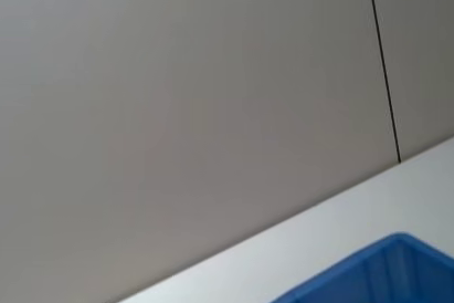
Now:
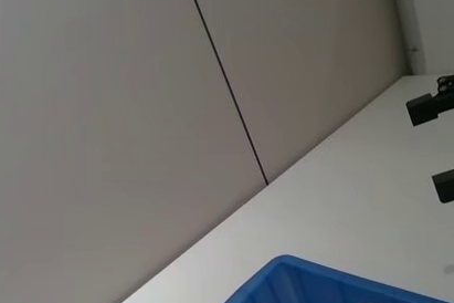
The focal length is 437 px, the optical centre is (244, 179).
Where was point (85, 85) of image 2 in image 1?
[251, 43]
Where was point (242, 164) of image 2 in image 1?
[379, 138]
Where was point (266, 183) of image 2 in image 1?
[399, 160]
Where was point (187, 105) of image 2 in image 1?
[338, 73]
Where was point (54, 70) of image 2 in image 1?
[228, 26]
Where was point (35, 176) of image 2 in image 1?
[196, 117]
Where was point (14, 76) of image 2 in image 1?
[195, 28]
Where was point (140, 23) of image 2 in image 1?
out of view
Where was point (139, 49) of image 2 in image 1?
[305, 14]
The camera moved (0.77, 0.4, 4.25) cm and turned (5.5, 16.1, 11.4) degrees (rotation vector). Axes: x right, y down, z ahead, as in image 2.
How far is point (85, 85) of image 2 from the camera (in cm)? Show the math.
Same point in image 1: (251, 43)
Lens distortion: small
With the camera's turn undone = (251, 43) rotated by (-5.5, -16.1, -11.4) degrees = (104, 97)
Parallax in x = 104 - 85 = 19 px
Pixels from centre = 104 - 244 = -140 px
Depth = (focal length * move right - pixels from centre * move ahead) / parallax = (437 * 0.77 - (-140) * 4.25) / 19 = (336.49 - (-595)) / 19 = 931.49 / 19 = 49.0 cm
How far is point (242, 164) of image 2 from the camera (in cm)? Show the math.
Same point in image 1: (379, 138)
Lens distortion: small
With the camera's turn undone = (379, 138) rotated by (-5.5, -16.1, -11.4) degrees = (246, 168)
Parallax in x = 246 - 242 = 4 px, too small to triangulate
Estimated depth ~ 65.1 cm
